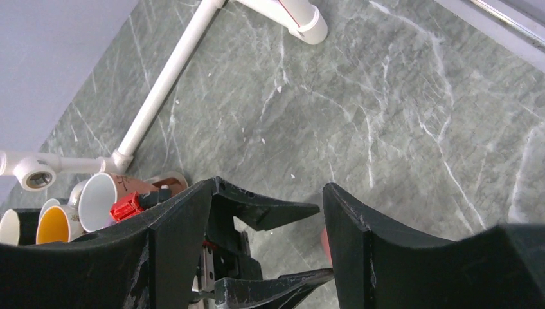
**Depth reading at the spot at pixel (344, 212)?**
Roughly 10.1 cm.

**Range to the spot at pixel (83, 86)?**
Roughly 61.7 cm.

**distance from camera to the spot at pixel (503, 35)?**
Roughly 27.9 cm.

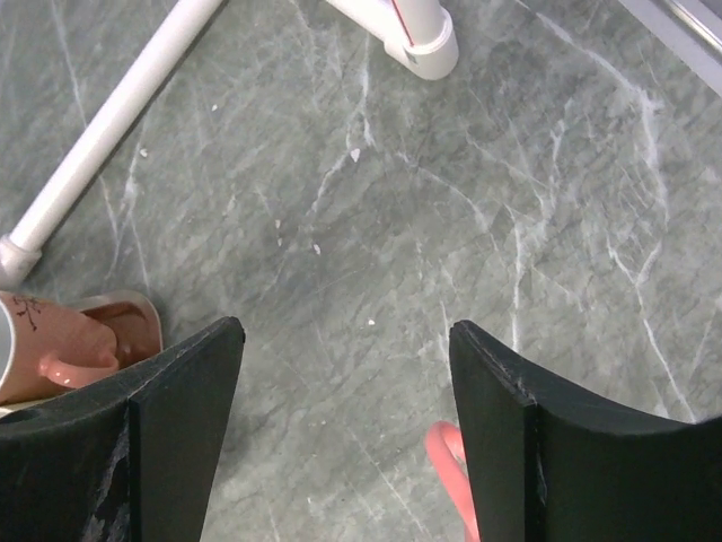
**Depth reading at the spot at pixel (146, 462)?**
Roughly 8.6 cm.

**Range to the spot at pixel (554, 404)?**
Roughly 8.0 cm.

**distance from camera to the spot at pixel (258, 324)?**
Roughly 37.3 cm.

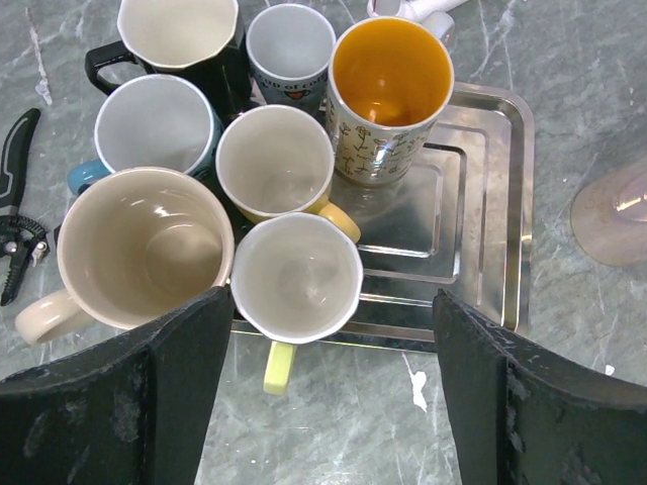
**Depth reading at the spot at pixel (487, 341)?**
Roughly 9.3 cm.

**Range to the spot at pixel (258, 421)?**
Roughly 36.7 cm.

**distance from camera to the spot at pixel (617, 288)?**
Roughly 39.2 cm.

